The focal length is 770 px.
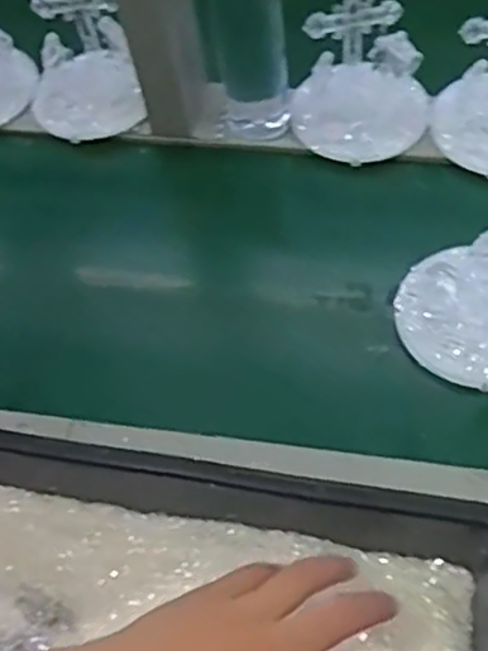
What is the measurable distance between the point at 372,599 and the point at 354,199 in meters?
0.469

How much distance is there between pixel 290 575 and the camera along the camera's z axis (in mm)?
395

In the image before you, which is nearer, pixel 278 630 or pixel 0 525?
pixel 278 630

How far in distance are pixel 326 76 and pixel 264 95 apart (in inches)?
2.39

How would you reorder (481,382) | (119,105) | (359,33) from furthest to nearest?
(119,105) → (359,33) → (481,382)

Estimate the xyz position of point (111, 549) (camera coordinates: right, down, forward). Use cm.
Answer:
(-8.6, 14.7, 51.1)

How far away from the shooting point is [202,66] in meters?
0.735

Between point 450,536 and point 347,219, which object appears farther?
point 347,219

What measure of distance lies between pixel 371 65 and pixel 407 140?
0.082 m

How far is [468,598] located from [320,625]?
0.141m

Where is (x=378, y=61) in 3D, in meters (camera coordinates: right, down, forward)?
(0.128, -0.250, 0.721)

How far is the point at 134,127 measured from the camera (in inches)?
29.83

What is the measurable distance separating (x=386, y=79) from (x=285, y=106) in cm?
9.9

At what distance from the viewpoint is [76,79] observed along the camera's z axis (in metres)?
0.800

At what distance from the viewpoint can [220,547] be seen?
0.502m

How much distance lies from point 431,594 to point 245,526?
0.404 ft

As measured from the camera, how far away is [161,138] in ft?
2.513

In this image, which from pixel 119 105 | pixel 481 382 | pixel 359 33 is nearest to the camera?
pixel 481 382

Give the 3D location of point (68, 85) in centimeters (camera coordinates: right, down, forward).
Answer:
(-17.9, -24.7, 79.8)

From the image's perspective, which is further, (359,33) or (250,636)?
(359,33)

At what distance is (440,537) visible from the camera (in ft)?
1.554

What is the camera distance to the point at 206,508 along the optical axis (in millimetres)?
505

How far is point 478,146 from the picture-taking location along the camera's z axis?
693 millimetres
